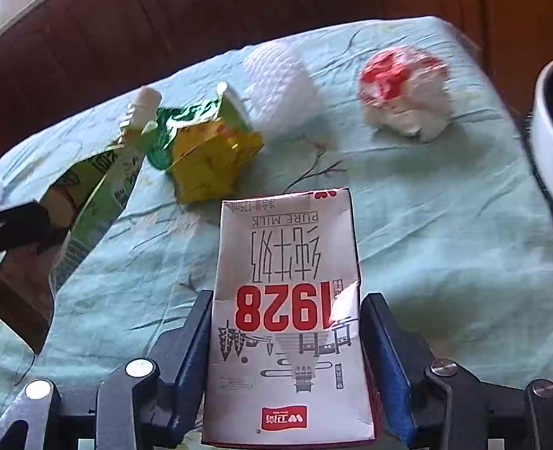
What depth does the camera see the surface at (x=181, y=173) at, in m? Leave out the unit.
0.224

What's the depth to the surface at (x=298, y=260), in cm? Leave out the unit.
11.2

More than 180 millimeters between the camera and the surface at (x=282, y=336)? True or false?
False.

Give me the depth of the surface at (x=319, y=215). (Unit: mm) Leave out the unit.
117

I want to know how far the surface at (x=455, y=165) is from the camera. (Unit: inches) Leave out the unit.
7.3

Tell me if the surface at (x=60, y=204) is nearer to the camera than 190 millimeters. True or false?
True.

